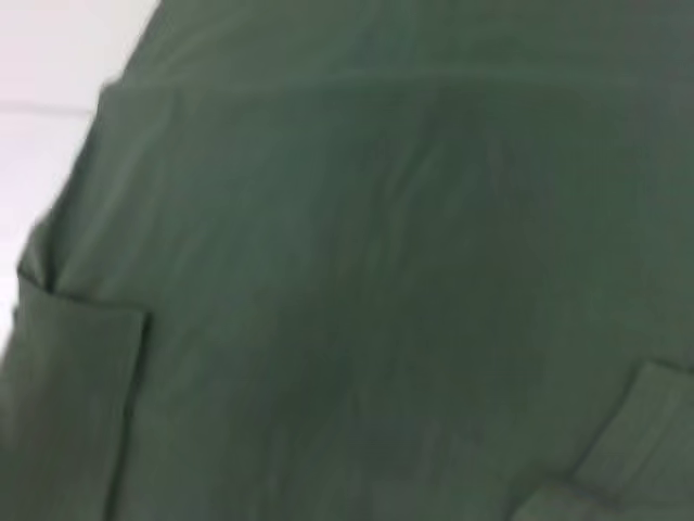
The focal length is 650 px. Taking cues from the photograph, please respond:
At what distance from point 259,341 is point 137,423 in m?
0.081

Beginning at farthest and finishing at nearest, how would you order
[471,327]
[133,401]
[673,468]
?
[133,401]
[471,327]
[673,468]

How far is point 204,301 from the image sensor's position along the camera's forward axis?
0.385 m

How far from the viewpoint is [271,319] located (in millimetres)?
363

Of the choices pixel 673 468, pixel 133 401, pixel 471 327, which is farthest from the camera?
pixel 133 401

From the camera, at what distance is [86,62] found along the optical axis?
544 millimetres

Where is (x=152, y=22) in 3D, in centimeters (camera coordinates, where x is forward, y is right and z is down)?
(53.7, -16.3, -19.5)

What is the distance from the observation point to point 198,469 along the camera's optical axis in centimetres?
33.7

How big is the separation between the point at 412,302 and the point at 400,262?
0.083ft

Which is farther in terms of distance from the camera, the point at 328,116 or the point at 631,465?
the point at 328,116

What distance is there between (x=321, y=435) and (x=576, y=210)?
0.553ft

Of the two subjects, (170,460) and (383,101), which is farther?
(383,101)

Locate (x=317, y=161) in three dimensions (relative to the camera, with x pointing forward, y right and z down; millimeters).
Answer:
(405, -22, -63)

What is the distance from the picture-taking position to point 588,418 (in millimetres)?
282

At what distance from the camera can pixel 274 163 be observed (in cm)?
41.7

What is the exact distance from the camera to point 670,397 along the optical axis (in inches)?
10.83

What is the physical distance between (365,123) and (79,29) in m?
0.316

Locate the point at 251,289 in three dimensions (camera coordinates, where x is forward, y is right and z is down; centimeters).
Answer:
(37.7, -5.9, 1.5)

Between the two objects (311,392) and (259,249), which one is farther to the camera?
(259,249)

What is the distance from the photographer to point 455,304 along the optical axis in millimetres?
328

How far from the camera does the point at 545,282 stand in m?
0.317

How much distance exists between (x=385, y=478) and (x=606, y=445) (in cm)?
9.7

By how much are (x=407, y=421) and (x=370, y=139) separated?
0.572ft
